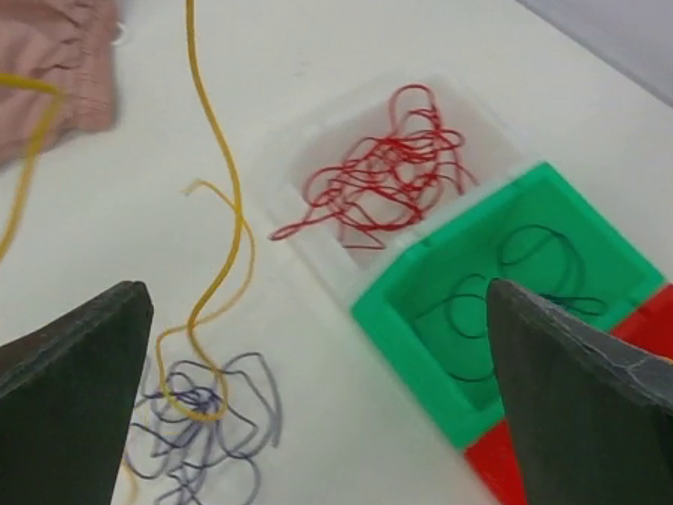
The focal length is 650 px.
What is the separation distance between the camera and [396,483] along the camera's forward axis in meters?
0.441

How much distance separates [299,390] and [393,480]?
0.287ft

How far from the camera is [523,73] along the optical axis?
0.639 metres

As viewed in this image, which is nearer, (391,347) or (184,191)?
(391,347)

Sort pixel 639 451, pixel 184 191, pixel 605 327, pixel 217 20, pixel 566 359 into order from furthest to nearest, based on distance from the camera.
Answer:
pixel 217 20 → pixel 184 191 → pixel 605 327 → pixel 566 359 → pixel 639 451

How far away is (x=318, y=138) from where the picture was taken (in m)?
0.482

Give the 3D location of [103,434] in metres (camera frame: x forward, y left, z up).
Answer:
(0.120, 0.043, -0.033)

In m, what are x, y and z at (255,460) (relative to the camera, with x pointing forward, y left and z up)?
(0.438, 0.054, -0.139)

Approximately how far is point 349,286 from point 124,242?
183 mm

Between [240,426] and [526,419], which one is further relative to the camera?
[240,426]

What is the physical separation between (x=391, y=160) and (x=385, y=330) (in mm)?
157

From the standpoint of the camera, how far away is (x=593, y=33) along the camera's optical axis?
0.678m

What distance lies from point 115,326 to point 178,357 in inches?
13.87

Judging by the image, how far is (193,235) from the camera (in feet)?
1.684

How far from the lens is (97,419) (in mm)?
117

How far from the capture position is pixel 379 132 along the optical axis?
52.5 cm

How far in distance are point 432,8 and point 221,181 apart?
31.0 centimetres

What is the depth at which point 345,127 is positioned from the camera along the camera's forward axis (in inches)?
19.42

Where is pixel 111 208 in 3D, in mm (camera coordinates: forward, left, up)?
(517, 183, 36)

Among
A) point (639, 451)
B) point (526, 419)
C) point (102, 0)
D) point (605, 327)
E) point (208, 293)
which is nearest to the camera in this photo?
point (639, 451)

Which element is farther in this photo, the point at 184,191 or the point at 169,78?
the point at 169,78

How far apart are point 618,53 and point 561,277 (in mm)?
304

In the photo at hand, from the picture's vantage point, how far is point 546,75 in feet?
2.104
